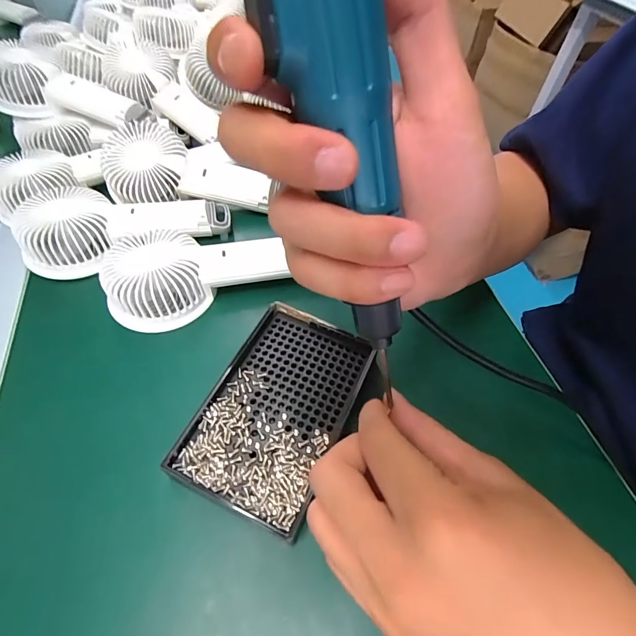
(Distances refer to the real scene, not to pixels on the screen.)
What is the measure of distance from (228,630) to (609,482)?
79.9 cm

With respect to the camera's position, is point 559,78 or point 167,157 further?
point 559,78

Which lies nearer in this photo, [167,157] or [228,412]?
[228,412]

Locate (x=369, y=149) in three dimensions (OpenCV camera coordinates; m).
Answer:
(0.017, -0.055, 0.121)

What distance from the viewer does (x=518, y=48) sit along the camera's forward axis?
1482 mm

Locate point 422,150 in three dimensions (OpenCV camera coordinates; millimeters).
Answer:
(37, -59, 131)

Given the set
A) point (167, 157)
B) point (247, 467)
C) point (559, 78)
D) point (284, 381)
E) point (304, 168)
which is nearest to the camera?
point (304, 168)

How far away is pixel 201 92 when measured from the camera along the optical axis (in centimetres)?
45.9

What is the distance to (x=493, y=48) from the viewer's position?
1516 mm

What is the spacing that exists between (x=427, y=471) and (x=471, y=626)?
0.05m

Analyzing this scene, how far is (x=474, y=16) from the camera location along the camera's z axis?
5.469 feet

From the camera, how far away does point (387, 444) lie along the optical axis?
0.485ft

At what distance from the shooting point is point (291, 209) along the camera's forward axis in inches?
4.93

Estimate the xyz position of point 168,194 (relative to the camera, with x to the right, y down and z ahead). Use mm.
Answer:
(-144, -119, 354)

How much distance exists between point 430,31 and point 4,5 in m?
0.89

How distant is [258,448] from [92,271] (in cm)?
22.6

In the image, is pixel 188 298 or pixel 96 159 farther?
pixel 96 159

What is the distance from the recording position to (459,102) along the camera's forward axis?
12.3 centimetres

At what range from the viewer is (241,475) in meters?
0.22

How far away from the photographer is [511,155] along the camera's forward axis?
0.30 metres

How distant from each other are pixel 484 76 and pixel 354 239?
1.86 m

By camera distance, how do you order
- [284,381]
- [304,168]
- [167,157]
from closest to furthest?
[304,168], [284,381], [167,157]

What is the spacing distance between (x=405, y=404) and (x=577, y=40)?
1.34 meters
